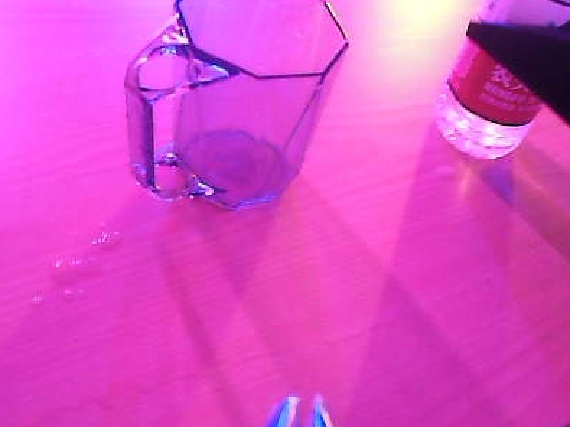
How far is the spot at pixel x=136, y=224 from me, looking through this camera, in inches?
The camera is 13.6 inches from the spot at pixel x=136, y=224.
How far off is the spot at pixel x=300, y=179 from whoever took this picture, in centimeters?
Maybe 38.7 centimeters.
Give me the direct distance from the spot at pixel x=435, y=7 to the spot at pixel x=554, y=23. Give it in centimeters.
It's about 20.9 centimeters.
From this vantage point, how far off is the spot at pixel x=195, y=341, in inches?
Depth: 12.3 inches.
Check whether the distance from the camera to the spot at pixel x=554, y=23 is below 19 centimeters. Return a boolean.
false
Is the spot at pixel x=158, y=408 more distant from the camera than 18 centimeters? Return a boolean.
true
